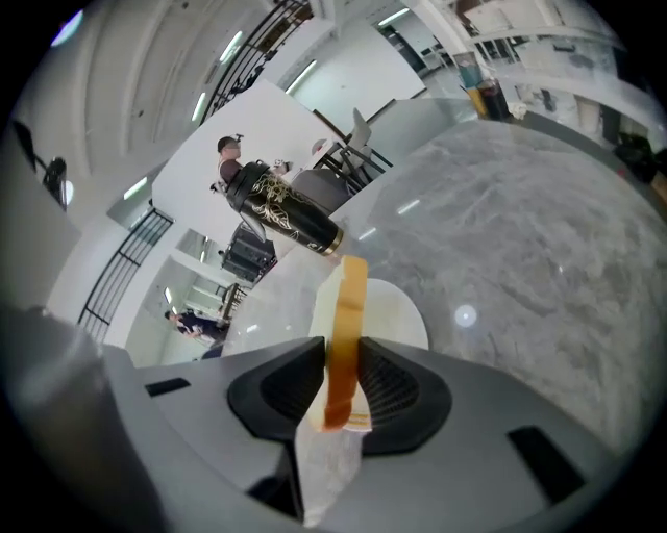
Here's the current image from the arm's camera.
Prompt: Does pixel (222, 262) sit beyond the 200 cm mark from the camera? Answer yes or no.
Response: Yes.

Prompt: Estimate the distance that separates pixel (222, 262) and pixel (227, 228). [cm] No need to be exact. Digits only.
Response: 83

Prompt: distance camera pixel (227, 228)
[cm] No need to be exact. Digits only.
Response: 307

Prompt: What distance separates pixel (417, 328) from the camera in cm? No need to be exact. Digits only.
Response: 11

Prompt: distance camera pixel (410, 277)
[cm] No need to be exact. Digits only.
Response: 15

